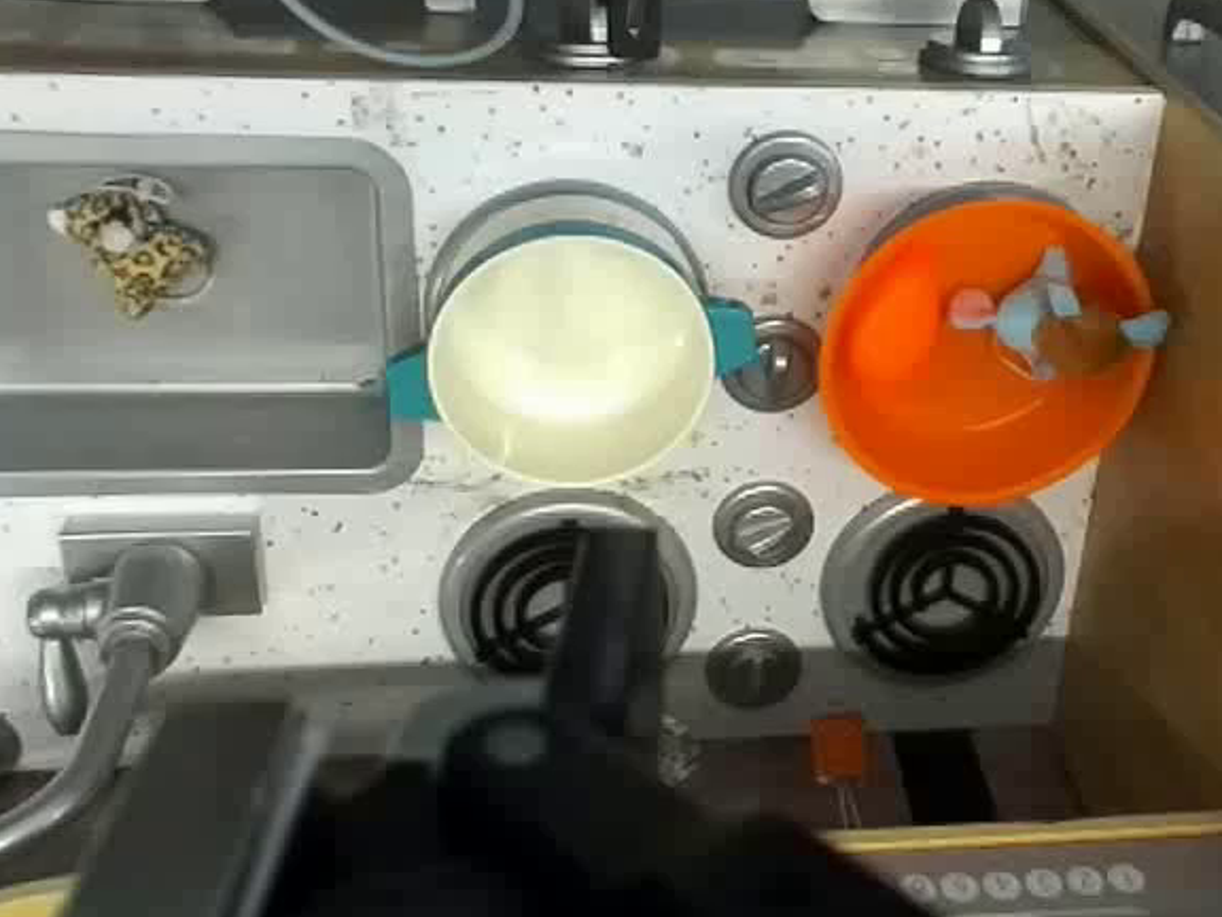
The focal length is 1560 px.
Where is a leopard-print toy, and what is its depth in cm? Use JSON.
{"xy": [132, 245], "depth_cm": 78.5}
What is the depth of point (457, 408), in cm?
69.6
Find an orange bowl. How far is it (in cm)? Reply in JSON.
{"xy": [957, 440], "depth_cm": 73.8}
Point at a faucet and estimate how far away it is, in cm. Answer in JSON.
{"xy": [147, 631], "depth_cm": 75.1}
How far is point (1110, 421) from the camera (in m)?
0.726
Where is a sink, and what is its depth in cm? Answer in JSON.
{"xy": [105, 474], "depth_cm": 77.5}
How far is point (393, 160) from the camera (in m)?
0.704
